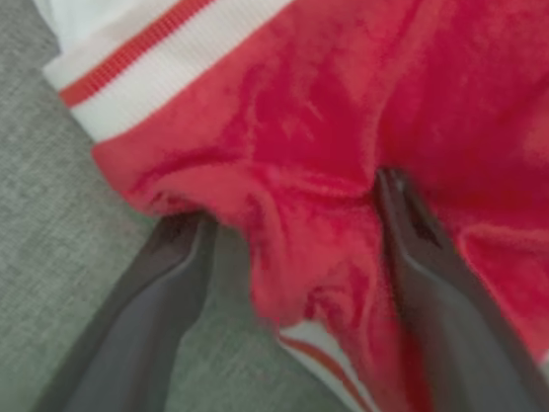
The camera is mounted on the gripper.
Relative to the camera, the spot at pixel (452, 262) sits at a depth of 79mm.
Relative to the camera, the spot at pixel (351, 46) sits at a depth of 86mm.
The spot at pixel (373, 14) is at a depth of 84mm.
The spot at pixel (487, 369) is at a depth of 66mm.
From where the picture was taken, the spot at pixel (389, 41) is about 85mm away.
In camera coordinates, the spot at pixel (444, 12) has a depth of 82mm.
From the lens, the spot at pixel (461, 280) is about 76mm away.
